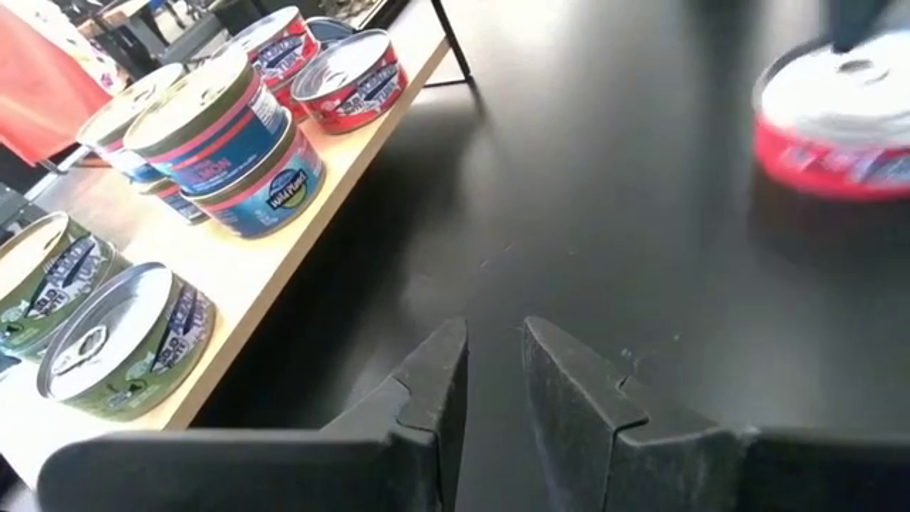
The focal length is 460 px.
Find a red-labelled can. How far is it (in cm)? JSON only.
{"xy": [832, 98], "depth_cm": 18.8}
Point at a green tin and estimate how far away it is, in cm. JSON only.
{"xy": [59, 262], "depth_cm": 26.2}
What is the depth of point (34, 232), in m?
0.294
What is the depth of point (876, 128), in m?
0.177
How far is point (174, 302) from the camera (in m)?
0.239
